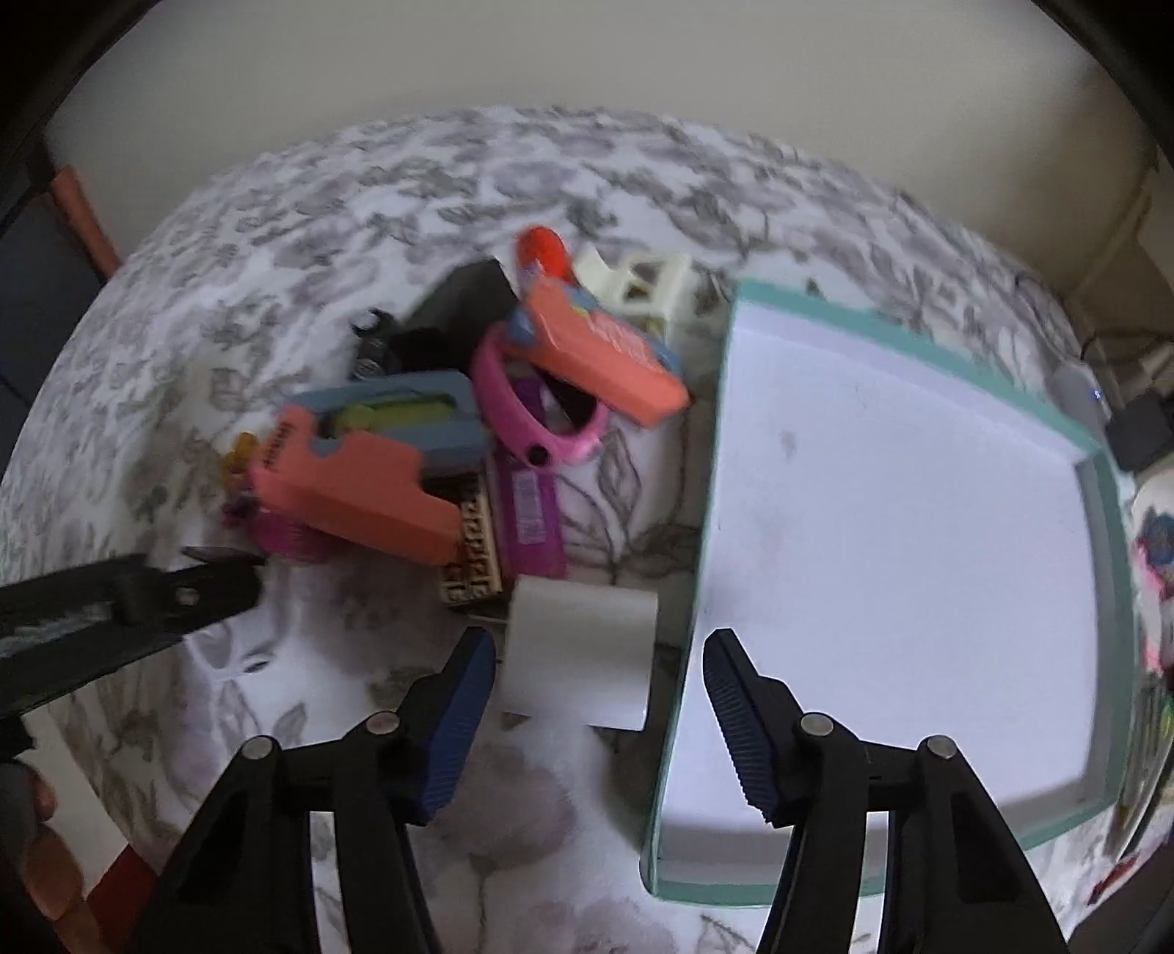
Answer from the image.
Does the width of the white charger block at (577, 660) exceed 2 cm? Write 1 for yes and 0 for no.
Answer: 1
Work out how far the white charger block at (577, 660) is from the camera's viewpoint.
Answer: 11.8 cm
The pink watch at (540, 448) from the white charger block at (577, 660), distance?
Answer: 6.9 cm
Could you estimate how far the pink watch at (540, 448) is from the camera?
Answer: 14.7 cm
